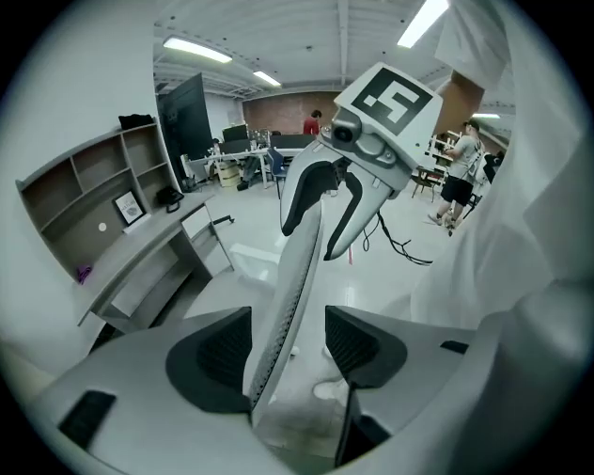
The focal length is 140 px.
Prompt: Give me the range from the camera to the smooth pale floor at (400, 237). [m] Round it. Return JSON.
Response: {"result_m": 1.5}

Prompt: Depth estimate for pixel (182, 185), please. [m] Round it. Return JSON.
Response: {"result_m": 1.2}

